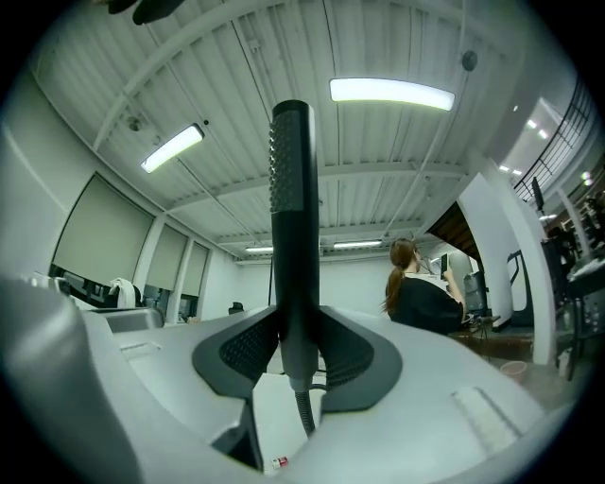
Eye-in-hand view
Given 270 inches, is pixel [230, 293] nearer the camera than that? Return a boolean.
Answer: True
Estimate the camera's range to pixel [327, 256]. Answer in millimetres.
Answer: Approximately 4194 millimetres.
